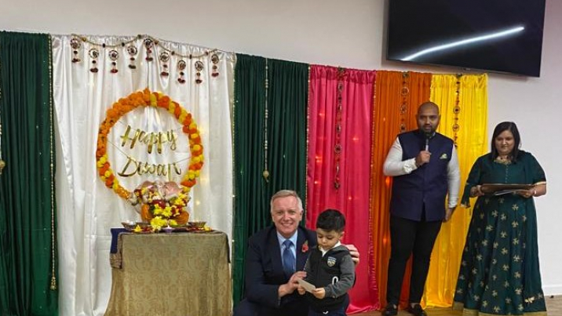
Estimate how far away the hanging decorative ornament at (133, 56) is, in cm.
421.1
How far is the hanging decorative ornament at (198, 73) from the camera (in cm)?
440.2
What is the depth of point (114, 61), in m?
4.164
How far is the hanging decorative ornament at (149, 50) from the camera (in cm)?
425.8
